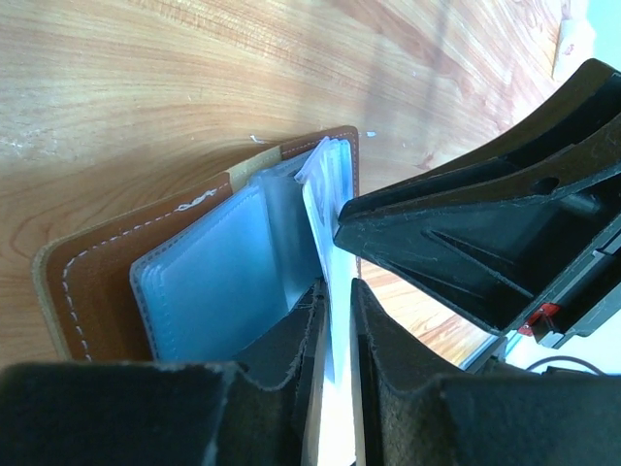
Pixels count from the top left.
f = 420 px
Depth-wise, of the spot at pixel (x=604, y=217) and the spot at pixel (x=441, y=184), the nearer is the spot at pixel (x=604, y=217).
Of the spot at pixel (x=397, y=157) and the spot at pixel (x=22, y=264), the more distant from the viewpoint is the spot at pixel (x=397, y=157).
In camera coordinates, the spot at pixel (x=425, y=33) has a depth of 24 cm.
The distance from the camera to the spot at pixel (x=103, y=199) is 12 cm.
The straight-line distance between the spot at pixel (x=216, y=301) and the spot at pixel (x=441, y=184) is 10 cm.
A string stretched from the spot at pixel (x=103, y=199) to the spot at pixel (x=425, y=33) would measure 20 cm.
